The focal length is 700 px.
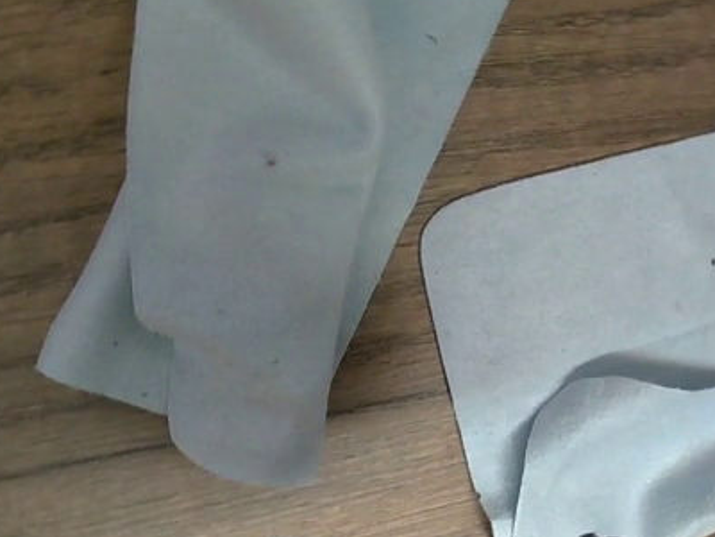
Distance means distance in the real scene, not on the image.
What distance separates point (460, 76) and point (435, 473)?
79 mm

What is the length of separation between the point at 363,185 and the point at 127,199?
0.039 m

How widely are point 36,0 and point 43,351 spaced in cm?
5.7

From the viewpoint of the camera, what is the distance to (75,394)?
0.131 metres

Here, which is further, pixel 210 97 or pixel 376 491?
pixel 376 491

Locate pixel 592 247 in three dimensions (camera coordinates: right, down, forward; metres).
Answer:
(0.048, -0.004, 0.140)

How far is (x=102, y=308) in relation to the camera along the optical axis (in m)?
0.121

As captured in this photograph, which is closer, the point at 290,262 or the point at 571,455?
the point at 290,262

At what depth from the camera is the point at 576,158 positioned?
139 mm

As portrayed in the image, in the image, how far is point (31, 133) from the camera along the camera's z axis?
12.6 cm

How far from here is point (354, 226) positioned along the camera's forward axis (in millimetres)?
128

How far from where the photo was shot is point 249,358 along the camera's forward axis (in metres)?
0.118

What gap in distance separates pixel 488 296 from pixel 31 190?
0.084m

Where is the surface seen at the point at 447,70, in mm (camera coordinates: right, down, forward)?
(17, -37, 133)

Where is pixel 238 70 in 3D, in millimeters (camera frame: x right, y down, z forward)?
(-19, -32, 120)

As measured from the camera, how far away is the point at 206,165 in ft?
0.387

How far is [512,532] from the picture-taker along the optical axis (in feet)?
0.474

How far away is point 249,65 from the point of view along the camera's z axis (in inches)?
4.73

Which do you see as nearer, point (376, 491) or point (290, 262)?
point (290, 262)

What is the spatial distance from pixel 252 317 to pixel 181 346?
0.013 meters

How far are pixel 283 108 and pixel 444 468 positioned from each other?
3.03 inches
